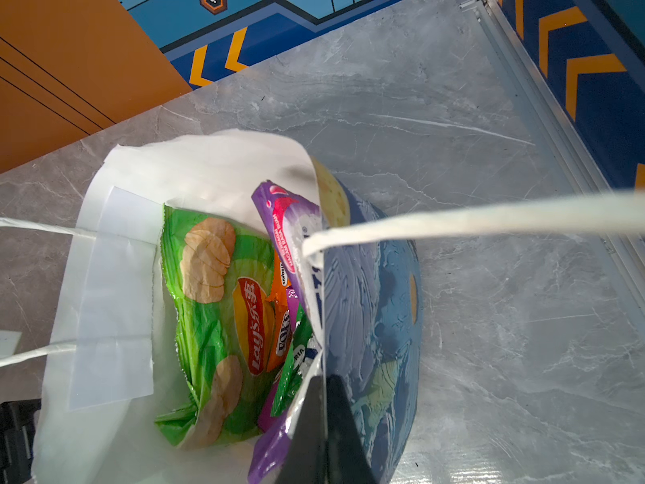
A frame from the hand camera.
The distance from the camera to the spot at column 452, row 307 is 0.327 m.
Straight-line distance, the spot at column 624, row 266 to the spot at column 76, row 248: 0.516 m.
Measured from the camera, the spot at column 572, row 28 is 0.351 m away.
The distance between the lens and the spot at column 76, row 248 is 0.172 m.
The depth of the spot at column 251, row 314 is 0.248 m.
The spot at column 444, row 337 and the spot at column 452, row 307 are 0.034 m apart.
